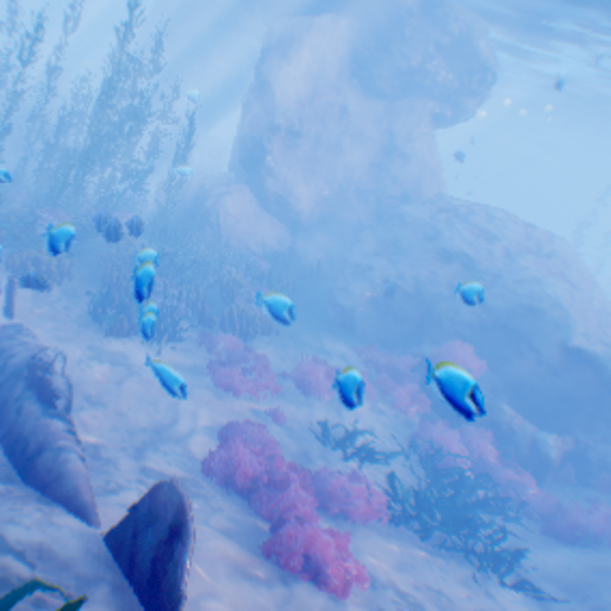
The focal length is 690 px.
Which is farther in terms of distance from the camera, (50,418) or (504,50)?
(504,50)

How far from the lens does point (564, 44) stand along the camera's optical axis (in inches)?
1134

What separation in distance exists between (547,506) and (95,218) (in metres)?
11.4

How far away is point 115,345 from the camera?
1612 cm

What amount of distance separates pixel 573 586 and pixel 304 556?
706 cm

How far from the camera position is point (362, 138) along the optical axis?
89.2 feet

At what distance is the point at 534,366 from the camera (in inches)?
756

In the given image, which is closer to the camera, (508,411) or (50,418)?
(50,418)

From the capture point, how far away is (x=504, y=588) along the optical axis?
13121 mm

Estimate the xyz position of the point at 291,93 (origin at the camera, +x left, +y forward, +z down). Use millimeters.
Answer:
(606, 24880, -7930)

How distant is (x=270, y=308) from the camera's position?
10.6m

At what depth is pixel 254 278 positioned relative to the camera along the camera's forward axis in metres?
22.2

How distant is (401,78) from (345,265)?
9004 mm

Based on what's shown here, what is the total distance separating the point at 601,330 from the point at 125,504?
1799 cm

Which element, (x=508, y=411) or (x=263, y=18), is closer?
(x=508, y=411)

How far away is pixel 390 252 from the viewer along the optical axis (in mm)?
23756

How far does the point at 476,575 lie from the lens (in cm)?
1307

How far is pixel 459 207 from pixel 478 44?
7143 mm

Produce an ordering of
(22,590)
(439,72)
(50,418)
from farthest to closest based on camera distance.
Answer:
(439,72) → (50,418) → (22,590)

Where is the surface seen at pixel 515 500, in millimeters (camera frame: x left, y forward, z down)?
(-4170, 15991, 3881)

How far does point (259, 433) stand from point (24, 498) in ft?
22.4

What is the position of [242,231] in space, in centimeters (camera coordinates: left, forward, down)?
(240, 2453, -276)

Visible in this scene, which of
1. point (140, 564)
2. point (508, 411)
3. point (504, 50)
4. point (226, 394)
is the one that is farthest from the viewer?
point (504, 50)
